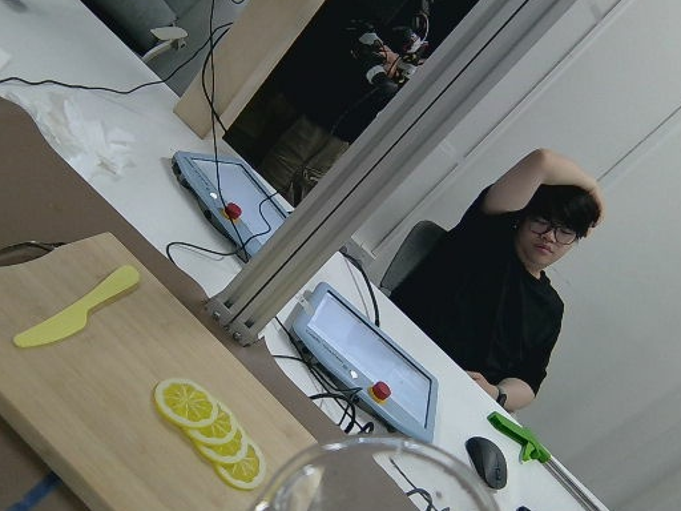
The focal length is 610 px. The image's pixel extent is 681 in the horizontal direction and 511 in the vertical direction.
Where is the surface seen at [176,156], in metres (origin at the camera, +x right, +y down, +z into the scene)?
(-0.300, -0.181, 1.117)

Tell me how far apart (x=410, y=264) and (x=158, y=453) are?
4.561ft

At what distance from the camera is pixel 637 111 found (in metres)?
2.280

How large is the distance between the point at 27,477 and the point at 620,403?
2.610 metres

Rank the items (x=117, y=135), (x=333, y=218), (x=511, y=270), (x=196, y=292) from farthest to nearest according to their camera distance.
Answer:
(x=511, y=270)
(x=117, y=135)
(x=196, y=292)
(x=333, y=218)

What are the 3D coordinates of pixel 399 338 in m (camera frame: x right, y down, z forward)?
(0.122, 0.173, 1.277)

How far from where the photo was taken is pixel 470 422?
4.002 feet

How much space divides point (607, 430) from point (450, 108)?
2.453 metres

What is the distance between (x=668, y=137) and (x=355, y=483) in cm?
233.4

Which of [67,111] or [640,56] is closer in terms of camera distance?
[67,111]

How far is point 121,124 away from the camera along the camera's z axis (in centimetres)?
111.9

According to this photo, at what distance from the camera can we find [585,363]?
2580 mm

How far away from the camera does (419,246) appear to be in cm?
181.5

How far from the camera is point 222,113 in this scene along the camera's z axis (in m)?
1.310

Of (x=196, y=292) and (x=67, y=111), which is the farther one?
(x=67, y=111)

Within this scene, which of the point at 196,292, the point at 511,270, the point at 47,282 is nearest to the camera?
the point at 47,282

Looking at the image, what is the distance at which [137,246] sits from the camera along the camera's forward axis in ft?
2.266

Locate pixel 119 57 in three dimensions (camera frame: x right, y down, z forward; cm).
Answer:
(-48.2, -43.0, 133.5)

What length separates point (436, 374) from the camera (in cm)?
127.9

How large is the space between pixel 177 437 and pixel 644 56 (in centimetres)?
226.8

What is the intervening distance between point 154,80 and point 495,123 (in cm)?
144.9

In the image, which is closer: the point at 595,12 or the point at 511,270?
the point at 511,270

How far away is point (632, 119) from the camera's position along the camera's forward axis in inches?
90.22
